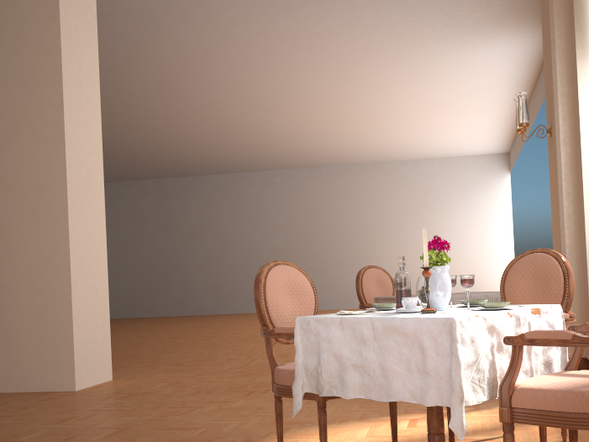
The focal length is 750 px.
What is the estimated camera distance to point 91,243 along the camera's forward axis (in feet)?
21.9

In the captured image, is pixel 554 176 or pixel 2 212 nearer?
pixel 554 176

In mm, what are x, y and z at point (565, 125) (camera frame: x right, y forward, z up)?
(2093, 5709, 736)

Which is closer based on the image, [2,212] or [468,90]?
[2,212]

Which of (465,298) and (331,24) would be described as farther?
(331,24)

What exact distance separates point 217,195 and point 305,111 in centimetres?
790

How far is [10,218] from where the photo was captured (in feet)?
21.2

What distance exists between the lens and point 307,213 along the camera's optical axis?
20.9 meters

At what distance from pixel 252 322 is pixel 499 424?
40.4 feet

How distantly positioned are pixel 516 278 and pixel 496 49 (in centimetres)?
775

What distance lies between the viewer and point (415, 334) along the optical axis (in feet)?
8.41

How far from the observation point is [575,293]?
5599mm

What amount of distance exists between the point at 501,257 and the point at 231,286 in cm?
753

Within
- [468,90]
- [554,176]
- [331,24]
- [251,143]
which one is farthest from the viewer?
[251,143]

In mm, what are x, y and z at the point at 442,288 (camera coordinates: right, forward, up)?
(583, 2903, -266)

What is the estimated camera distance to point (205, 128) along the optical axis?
15261 mm

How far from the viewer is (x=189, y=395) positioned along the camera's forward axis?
5.62m

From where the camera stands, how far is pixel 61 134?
640 centimetres

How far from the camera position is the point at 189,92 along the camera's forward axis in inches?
489

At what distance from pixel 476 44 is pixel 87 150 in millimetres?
5980

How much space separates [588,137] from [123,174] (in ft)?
55.3

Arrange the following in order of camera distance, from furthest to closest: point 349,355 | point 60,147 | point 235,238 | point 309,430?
point 235,238 > point 60,147 > point 309,430 > point 349,355

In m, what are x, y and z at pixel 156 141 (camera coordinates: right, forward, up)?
(-2.97, 16.46, 1.71)
